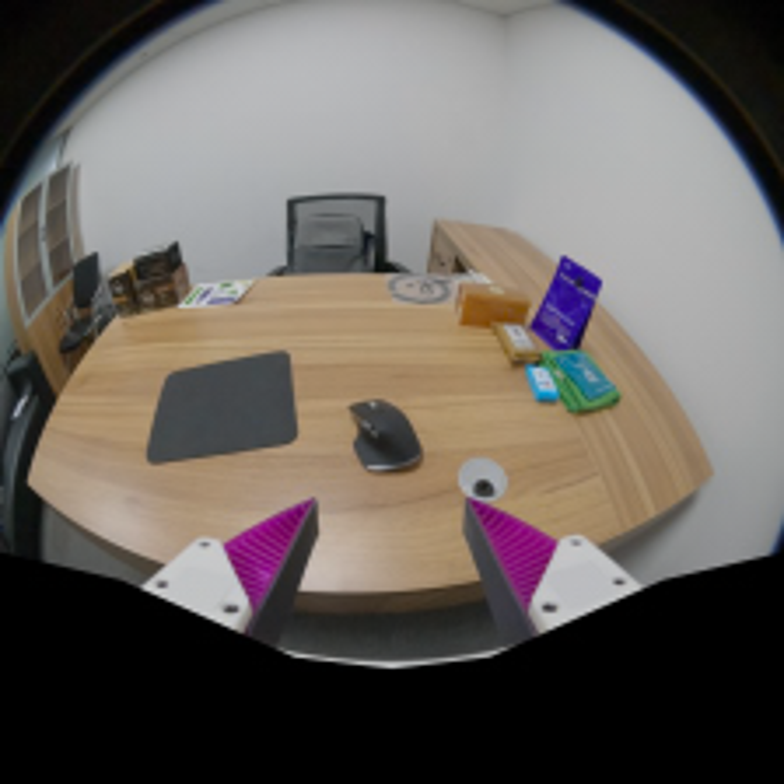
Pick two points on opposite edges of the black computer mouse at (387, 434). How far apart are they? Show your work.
Actual span ~ 7.6 cm
Endpoints: (357, 437), (413, 432)
Span in the image = sqrt((413 - 357)**2 + (437 - 432)**2) = 56 px
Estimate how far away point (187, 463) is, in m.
0.354
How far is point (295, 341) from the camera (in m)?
0.565
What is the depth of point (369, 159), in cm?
136.7
